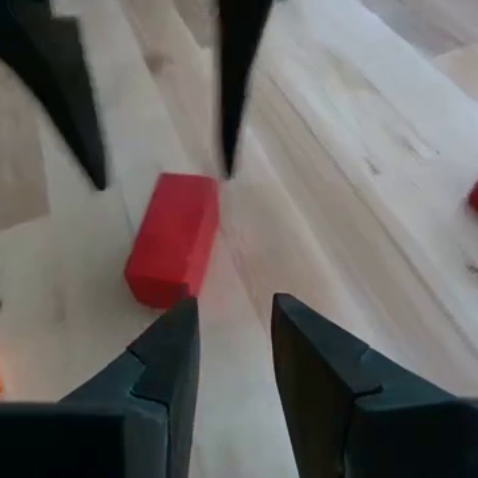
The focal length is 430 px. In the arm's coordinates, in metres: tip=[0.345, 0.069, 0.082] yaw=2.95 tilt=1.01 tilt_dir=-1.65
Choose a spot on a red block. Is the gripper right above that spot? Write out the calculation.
Red block: pixel (169, 259)
Where the gripper would land: (252, 412)
Gap right in the picture: about -0.029 m
Gap up in the picture: about 0.056 m
Picture right, in the arm's axes = (cos(yaw), sin(yaw)) = (cos(2.95), sin(2.95)) = (-0.982, 0.190)
Picture up, in the arm's axes = (-sin(yaw), cos(yaw)) = (-0.190, -0.982)
Move = gap right * picture right + gap up * picture up = -0.029 * (-0.982, 0.190) + 0.056 * (-0.190, -0.982) = (0.018, -0.061) m
Target = tip + move = (0.345, 0.069) + (0.018, -0.061) = (0.363, 0.008) m
Length of the move = sqrt(0.018^2 + (-0.061)^2) = 0.064 m
Lined up (within 0.02 m)? 0.064 >= 0.02, so no
